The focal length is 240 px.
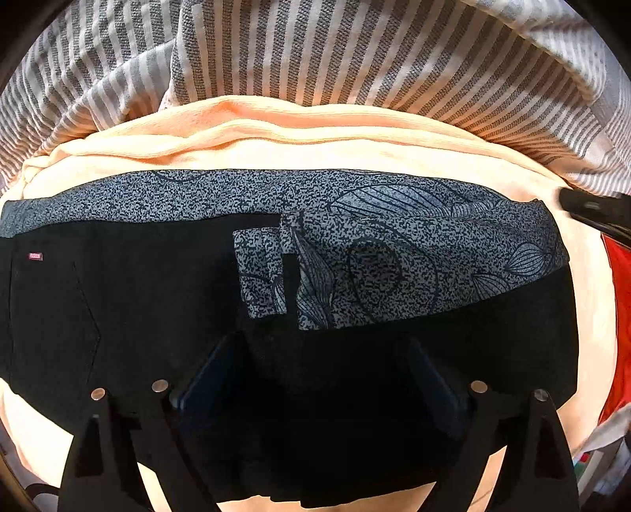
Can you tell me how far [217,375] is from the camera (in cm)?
8.5

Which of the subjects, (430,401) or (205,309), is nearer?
(430,401)

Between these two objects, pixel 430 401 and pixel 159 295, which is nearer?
pixel 430 401

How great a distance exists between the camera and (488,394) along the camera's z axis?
6.1 cm

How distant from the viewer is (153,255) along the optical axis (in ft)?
0.37

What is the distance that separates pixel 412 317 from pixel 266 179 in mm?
112

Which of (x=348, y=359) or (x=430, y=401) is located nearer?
(x=430, y=401)

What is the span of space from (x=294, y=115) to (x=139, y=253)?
136mm

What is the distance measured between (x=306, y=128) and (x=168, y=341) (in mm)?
165

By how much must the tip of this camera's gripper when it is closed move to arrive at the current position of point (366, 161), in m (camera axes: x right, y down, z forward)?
(0.035, -0.111, 0.028)

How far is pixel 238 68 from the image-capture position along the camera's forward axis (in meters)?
0.11

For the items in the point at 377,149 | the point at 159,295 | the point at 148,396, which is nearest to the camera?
the point at 148,396

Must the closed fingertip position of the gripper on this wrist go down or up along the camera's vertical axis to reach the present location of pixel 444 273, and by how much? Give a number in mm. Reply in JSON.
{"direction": "up", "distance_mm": 33}

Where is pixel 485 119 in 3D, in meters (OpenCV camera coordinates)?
(0.145, -0.129, 0.142)

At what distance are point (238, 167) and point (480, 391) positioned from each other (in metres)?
0.18

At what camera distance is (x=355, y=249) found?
0.372 feet

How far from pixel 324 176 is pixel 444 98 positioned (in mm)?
119

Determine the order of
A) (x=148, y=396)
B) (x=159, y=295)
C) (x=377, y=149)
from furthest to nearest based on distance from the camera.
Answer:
(x=377, y=149) > (x=159, y=295) > (x=148, y=396)

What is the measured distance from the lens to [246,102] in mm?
137

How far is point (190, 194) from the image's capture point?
4.94 inches

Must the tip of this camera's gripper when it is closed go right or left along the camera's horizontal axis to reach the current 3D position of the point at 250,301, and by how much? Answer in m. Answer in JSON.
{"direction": "left", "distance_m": 0.031}

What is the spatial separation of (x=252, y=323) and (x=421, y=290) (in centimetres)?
8.6

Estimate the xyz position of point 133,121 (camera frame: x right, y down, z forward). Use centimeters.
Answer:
(-13.7, -11.1, 11.7)

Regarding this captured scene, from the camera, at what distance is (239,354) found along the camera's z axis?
102 mm

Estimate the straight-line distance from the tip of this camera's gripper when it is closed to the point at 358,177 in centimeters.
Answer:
9.3

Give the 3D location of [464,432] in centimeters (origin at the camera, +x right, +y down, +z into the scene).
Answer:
(4.4, 4.9, 5.1)

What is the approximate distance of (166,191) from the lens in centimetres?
12.2
